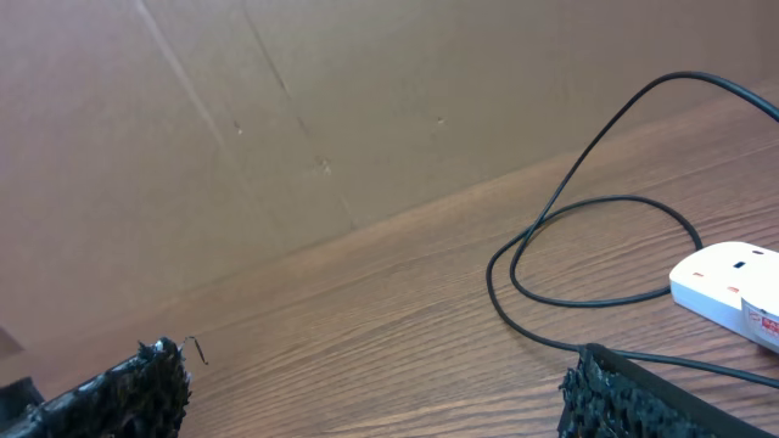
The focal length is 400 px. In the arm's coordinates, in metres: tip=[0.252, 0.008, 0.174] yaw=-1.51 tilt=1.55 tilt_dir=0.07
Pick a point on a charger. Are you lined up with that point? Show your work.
Charger: pixel (723, 278)
Spot straight below the gripper: below the image
Error right in the image ≈ 0.179 m
Error up in the image ≈ 0.152 m
Image right, in the arm's axes = (cos(yaw), sin(yaw)) = (cos(-1.51), sin(-1.51)) = (0.061, -0.998)
Image up, in the arm's axes = (-sin(yaw), cos(yaw)) = (0.998, 0.061)
Move = error right × image right + error up × image up = 0.179 × (0.061, -0.998) + 0.152 × (0.998, 0.061) = (0.163, -0.169) m
New position = tip + move = (0.252, 0.008) + (0.163, -0.169) = (0.415, -0.161) m
Distance to move = √(0.163² + (-0.169)²) = 0.235 m
Lined up (within 0.02 m)? 0.235 ≥ 0.02, so no
